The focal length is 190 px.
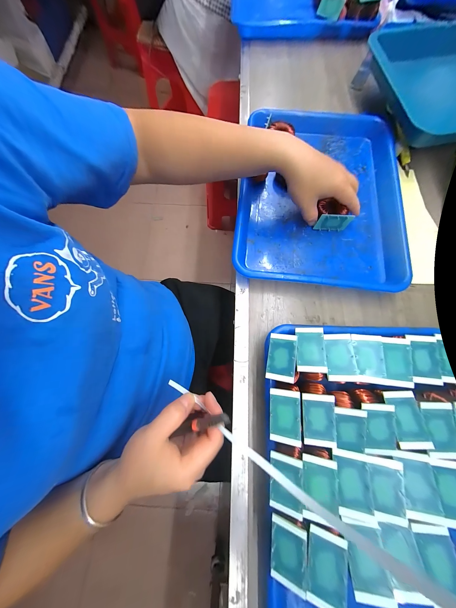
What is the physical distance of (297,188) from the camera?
0.843ft

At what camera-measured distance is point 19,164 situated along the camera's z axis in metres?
0.135

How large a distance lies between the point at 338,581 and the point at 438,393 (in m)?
0.190

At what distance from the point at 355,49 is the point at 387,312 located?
1.915ft

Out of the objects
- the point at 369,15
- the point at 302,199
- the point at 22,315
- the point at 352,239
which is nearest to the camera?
the point at 22,315

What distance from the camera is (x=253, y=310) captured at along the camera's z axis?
0.925 ft

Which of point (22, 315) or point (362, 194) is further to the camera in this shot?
point (362, 194)

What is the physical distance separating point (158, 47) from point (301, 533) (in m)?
1.513

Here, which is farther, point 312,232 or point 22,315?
point 312,232

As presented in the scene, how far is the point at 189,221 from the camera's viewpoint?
3.858ft

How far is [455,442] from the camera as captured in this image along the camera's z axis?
187 millimetres

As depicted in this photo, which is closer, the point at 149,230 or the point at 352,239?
the point at 352,239

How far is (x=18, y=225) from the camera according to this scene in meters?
0.134

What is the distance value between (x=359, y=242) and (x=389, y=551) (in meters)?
0.347

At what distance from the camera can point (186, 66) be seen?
0.874 meters

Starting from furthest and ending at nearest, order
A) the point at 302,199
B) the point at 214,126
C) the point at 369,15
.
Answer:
the point at 369,15, the point at 302,199, the point at 214,126

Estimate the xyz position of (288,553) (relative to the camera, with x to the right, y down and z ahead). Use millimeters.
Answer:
(54, 220, 170)

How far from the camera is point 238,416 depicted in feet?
0.800

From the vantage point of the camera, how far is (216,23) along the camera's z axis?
746 millimetres

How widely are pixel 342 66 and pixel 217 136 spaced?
489 millimetres

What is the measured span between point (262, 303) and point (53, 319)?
0.759ft

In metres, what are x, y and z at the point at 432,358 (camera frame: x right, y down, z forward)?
(0.220, 0.058, 0.208)

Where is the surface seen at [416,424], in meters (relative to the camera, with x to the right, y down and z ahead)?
(0.186, 0.120, 0.191)
